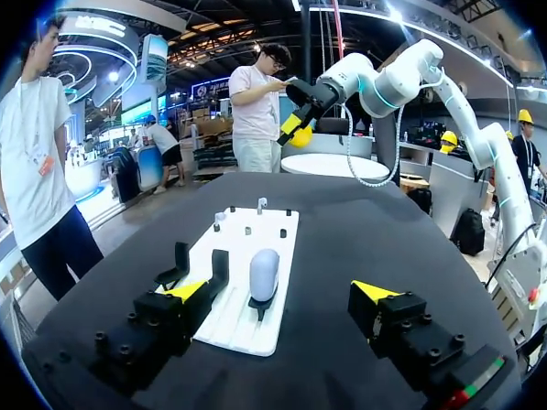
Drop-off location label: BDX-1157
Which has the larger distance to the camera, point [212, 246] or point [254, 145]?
Point [254, 145]
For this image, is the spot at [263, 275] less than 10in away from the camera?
Yes
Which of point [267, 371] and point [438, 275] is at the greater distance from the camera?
Point [438, 275]
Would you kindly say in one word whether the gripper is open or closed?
Open
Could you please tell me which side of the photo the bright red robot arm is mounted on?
The robot arm is mounted on the right side, but it is white rather than bright red.
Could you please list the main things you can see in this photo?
I can see a dark table, a white board with a rounded pale object on it, black gripper jaws with yellow tips, a white robot arm and several people in a large hall.
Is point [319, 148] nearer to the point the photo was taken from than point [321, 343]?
No
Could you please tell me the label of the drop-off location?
BDX-1157
